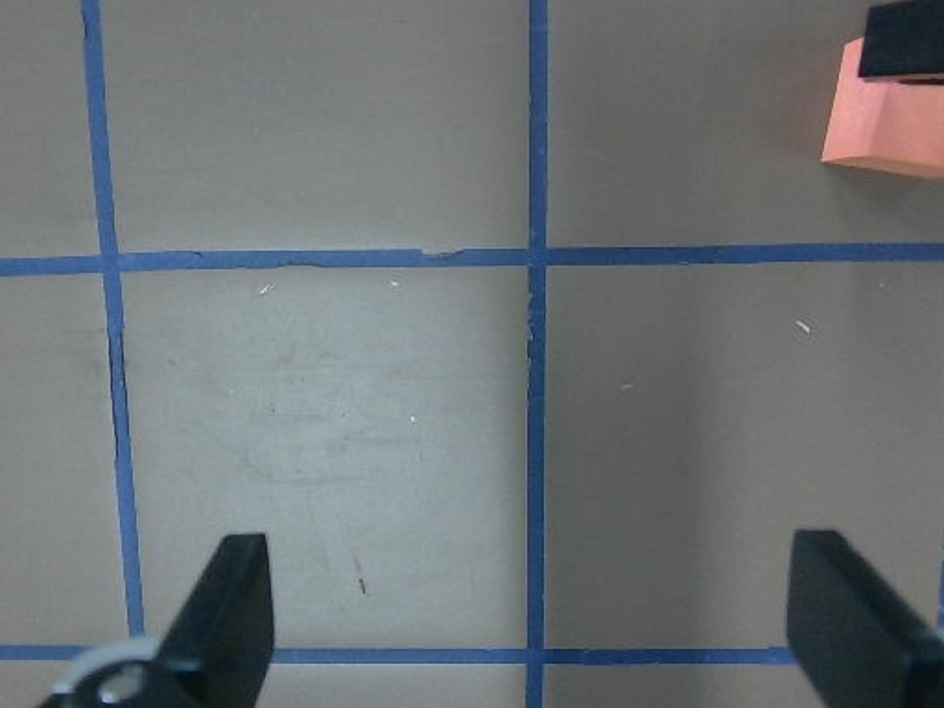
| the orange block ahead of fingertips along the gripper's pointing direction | 0.273 metres. |
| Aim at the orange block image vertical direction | Up. |
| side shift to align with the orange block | Right 0.186 metres. |
